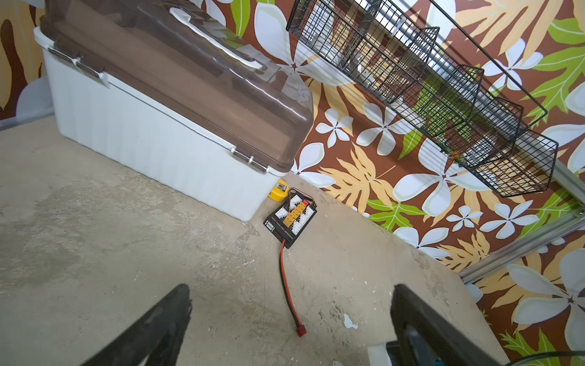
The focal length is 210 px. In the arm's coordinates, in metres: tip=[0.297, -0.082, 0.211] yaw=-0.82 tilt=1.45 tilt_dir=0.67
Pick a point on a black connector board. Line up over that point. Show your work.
Black connector board: pixel (291, 218)
Spot straight below the gripper: below the image
Gap right in the image ≈ 0.111 m
Gap up in the image ≈ 0.249 m
Image right, in the arm's axes = (cos(yaw), sin(yaw)) = (cos(-0.82), sin(-0.82)) = (0.682, -0.731)
Image up, in the arm's axes = (-sin(yaw), cos(yaw)) = (0.731, 0.682)
Move = gap right × image right + gap up × image up = 0.111 × (0.682, -0.731) + 0.249 × (0.731, 0.682) = (0.258, 0.089) m
Goal = tip + move = (0.297, -0.082) + (0.258, 0.089) = (0.555, 0.007) m
Length of the move = √(0.258² + 0.089²) = 0.273 m
Lined up already (within 0.02 m)? 0.273 ≥ 0.02, so no
